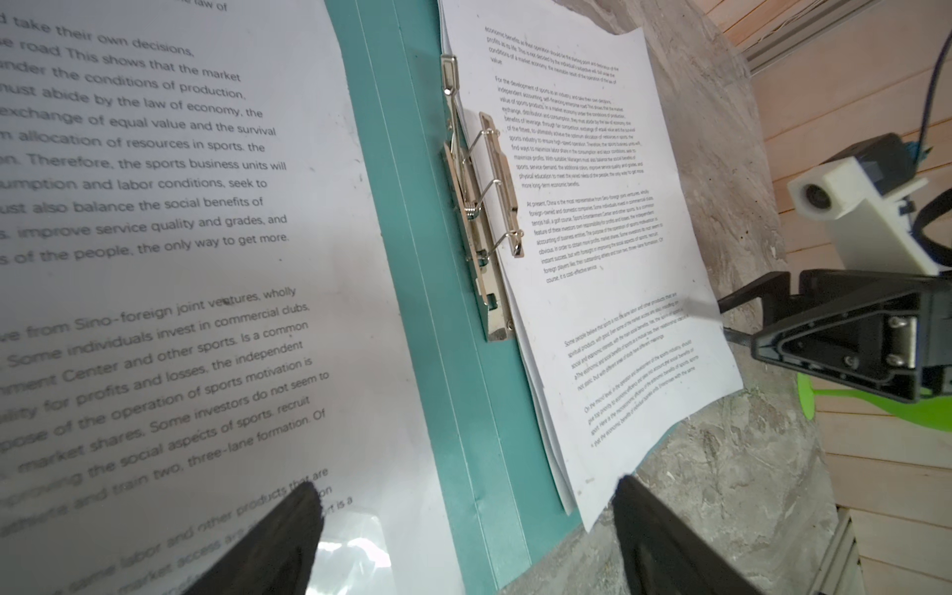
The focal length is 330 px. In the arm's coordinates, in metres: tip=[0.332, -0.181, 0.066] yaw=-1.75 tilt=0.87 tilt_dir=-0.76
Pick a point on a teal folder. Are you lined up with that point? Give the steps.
Teal folder: at (510, 521)
Spot straight below the gripper: (394, 463)
Offset right in the image ~ 0.063 m
Offset up in the image ~ -0.033 m
Image right, in the arm's axes = (cos(yaw), sin(yaw)) = (cos(-1.75), sin(-1.75)) = (-0.178, -0.984)
Image up, in the arm's axes = (-sin(yaw), cos(yaw)) = (0.984, -0.178)
Move = offset right * image right + offset up * image up = 0.063 * (-0.178, -0.984) + (-0.033) * (0.984, -0.178) = (-0.044, -0.056) m
Target = tip + move = (0.332, -0.181) + (-0.044, -0.056) = (0.288, -0.237) m
Distance to move = sqrt((-0.044)**2 + (-0.056)**2) = 0.071 m
Lined up (within 0.02 m)? 0.071 >= 0.02, so no
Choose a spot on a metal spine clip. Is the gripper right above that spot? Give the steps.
Metal spine clip: at (471, 193)
Spot straight below the gripper: (394, 463)
Offset right in the image ~ 0.032 m
Offset up in the image ~ 0.120 m
Image right, in the arm's axes = (cos(yaw), sin(yaw)) = (cos(-1.75), sin(-1.75)) = (-0.178, -0.984)
Image up, in the arm's axes = (-sin(yaw), cos(yaw)) = (0.984, -0.178)
Move = offset right * image right + offset up * image up = 0.032 * (-0.178, -0.984) + 0.120 * (0.984, -0.178) = (0.112, -0.053) m
Target = tip + move = (0.332, -0.181) + (0.112, -0.053) = (0.444, -0.234) m
Distance to move = sqrt(0.112**2 + (-0.053)**2) = 0.124 m
Lined up (within 0.02 m)? 0.124 >= 0.02, so no
